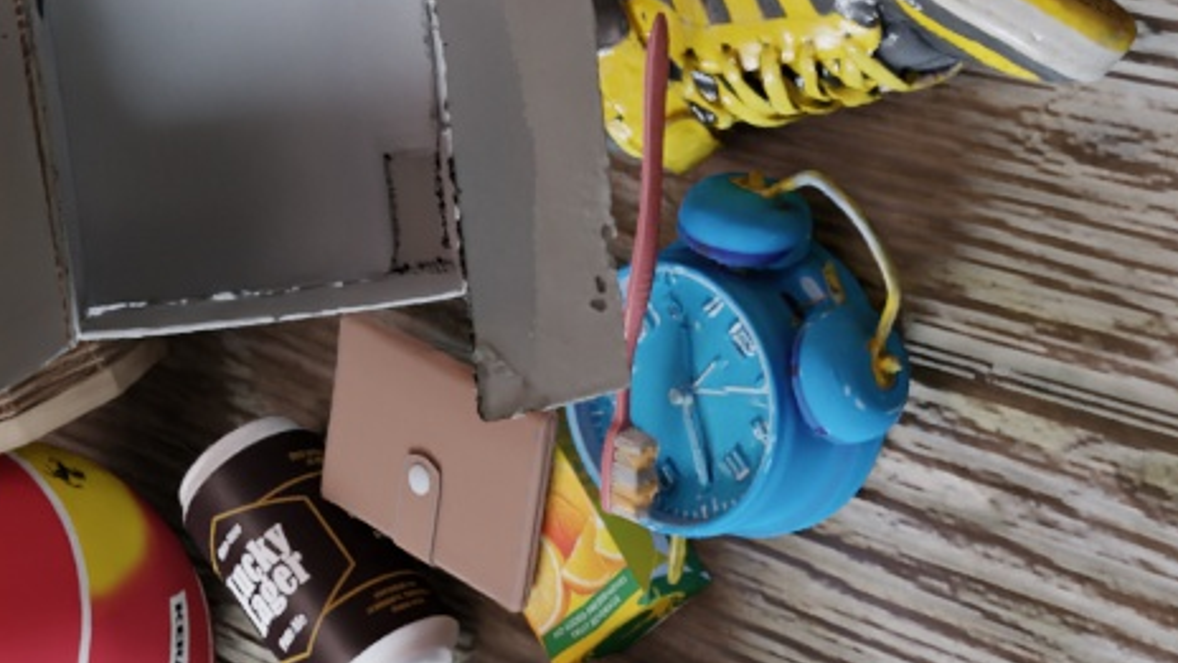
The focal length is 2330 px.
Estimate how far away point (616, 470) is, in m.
0.791
